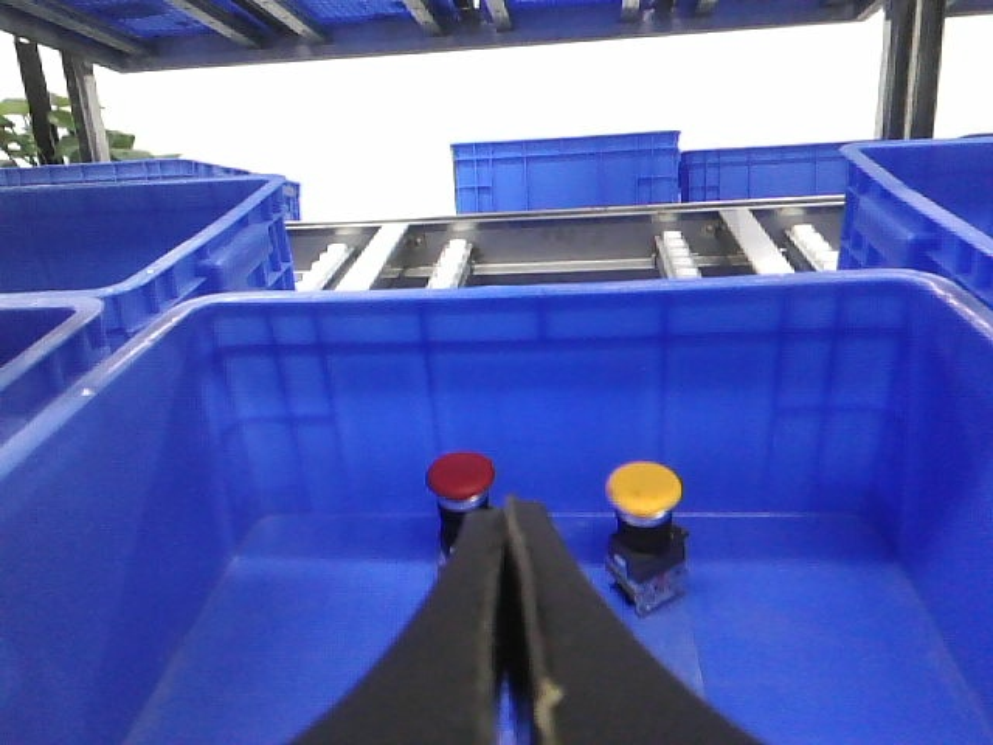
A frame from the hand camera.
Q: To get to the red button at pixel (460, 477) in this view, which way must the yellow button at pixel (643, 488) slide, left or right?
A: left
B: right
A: A: left
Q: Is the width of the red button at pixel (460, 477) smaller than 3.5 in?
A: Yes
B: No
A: A: Yes
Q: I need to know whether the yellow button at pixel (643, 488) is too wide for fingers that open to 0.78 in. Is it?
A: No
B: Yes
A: B: Yes
